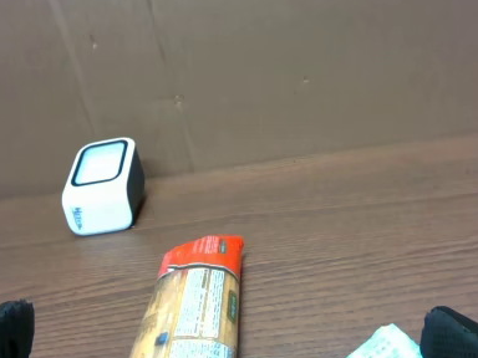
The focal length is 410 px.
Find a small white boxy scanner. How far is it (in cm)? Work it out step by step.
Location: (105, 185)
Edge pixels: (65, 186), (143, 186)
Size in pixels = 143 - 65 = 78 px
Real size ≈ 10.3 cm
Depth = focal length · real size / size in pixels = 410 · 10.3 / 78 = 54.1 cm
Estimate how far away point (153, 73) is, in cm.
59.8
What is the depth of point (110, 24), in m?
0.575
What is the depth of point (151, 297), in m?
0.360
